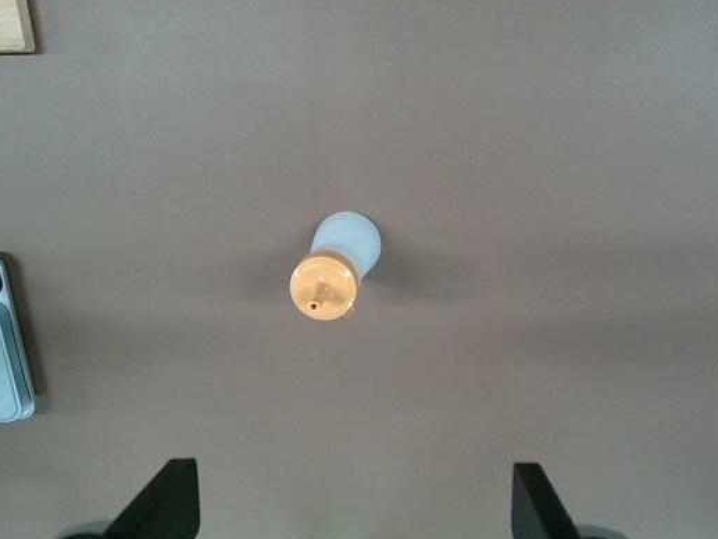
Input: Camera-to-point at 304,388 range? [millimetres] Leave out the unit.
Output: 629
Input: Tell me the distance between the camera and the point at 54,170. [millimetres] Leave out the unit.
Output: 589
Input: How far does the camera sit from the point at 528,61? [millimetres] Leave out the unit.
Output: 505
